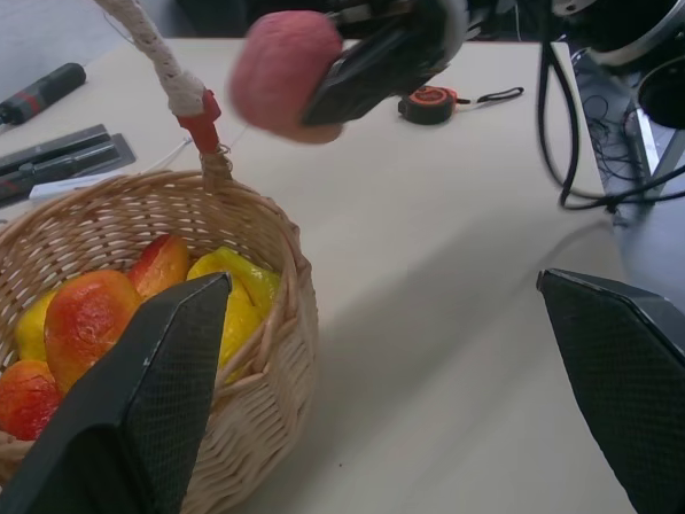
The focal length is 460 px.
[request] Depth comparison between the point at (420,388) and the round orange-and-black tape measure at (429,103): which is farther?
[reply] the round orange-and-black tape measure at (429,103)
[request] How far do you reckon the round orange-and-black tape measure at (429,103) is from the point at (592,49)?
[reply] around 22.3 cm
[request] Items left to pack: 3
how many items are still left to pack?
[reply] 3 items
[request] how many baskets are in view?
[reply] Just one.
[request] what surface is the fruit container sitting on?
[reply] A pale, plain tabletop.
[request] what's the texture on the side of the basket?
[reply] It has a woven wicker texture.
